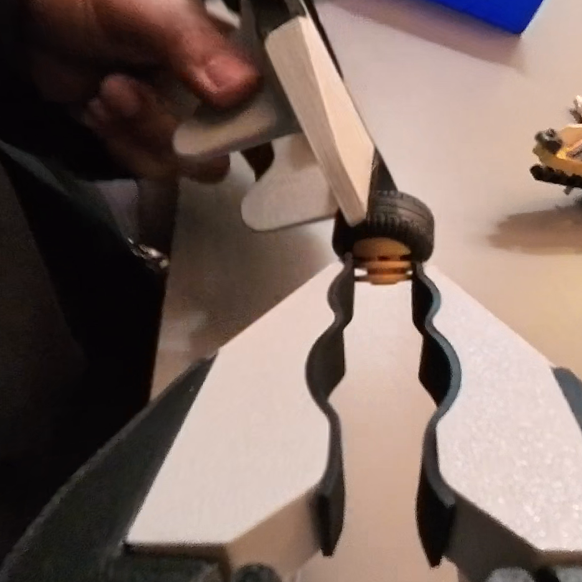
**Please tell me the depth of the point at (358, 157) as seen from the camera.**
Somewhere near 14.1 cm.

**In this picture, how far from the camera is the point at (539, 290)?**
Its depth is about 27.2 cm.

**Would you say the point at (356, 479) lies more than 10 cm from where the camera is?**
Yep

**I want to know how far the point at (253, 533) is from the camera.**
It's about 6.6 cm away.

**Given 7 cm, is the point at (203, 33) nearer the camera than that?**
Nope

